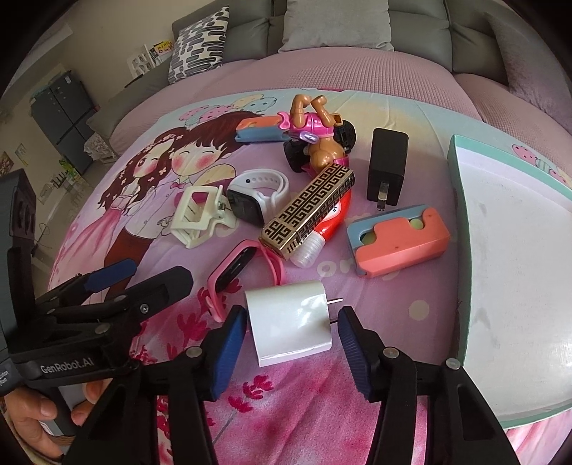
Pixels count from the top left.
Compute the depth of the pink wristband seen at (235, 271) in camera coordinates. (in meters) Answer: Close to 0.153 meters.
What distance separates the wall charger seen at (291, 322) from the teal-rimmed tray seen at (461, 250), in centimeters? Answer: I get 12.2 centimeters.
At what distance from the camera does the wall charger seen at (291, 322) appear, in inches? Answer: Approximately 4.3 inches.
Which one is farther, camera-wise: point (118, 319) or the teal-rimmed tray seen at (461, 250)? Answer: Looks like the teal-rimmed tray seen at (461, 250).
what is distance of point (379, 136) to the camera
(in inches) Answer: 5.8 inches, roughly.
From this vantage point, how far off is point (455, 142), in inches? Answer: About 5.7 inches.
